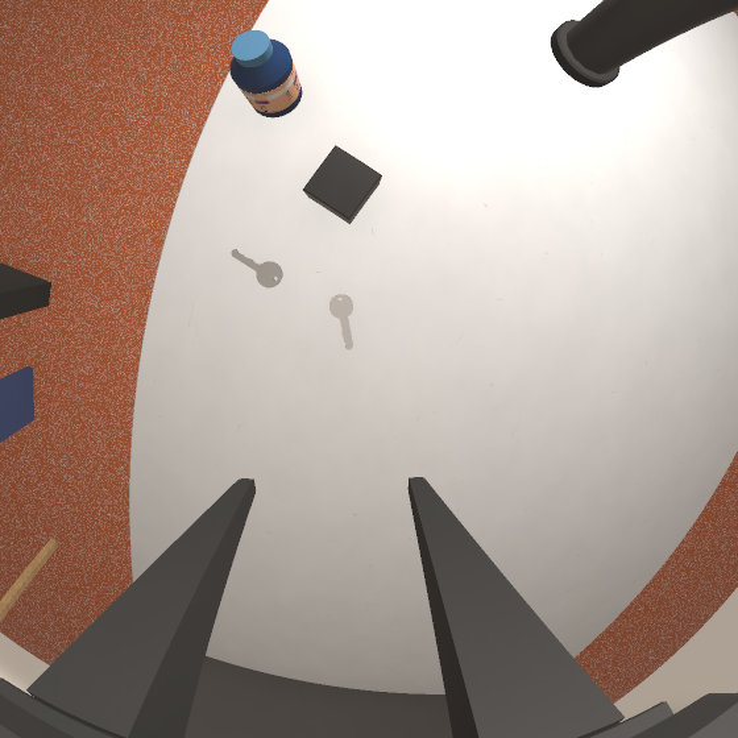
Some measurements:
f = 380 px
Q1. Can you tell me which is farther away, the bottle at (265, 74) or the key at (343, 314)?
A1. key

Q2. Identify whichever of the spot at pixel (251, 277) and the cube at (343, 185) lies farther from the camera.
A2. spot at pixel (251, 277)

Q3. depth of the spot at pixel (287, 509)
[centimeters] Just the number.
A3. 44.0

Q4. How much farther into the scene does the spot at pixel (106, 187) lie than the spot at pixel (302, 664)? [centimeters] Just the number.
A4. 37.0

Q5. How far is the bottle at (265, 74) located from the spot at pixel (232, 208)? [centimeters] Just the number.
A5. 14.2

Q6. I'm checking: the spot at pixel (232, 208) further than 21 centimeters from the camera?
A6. Yes.

